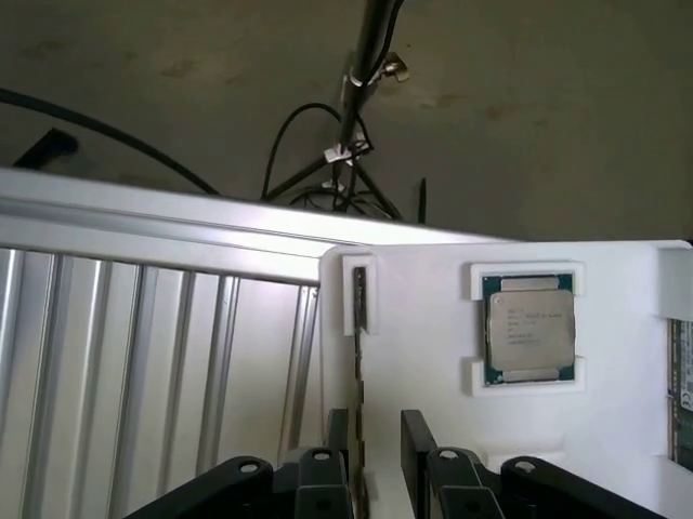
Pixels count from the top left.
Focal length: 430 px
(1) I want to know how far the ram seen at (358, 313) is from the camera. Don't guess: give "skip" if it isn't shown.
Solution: ~7.4 inches
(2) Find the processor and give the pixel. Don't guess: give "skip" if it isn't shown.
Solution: (527, 329)
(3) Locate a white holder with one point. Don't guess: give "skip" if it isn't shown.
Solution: (617, 431)
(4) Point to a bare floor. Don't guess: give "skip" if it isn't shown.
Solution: (563, 108)
